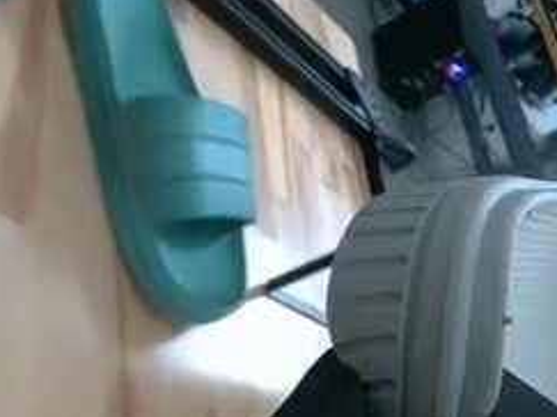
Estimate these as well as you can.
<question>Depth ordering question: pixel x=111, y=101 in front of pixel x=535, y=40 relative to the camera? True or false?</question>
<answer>true</answer>
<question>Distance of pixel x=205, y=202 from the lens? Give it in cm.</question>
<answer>approximately 45.5 cm</answer>
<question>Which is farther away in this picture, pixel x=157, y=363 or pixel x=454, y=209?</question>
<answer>pixel x=157, y=363</answer>
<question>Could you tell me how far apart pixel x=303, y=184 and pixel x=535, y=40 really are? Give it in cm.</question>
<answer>approximately 377.8 cm</answer>
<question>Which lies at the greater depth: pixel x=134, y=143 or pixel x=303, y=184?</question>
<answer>pixel x=303, y=184</answer>
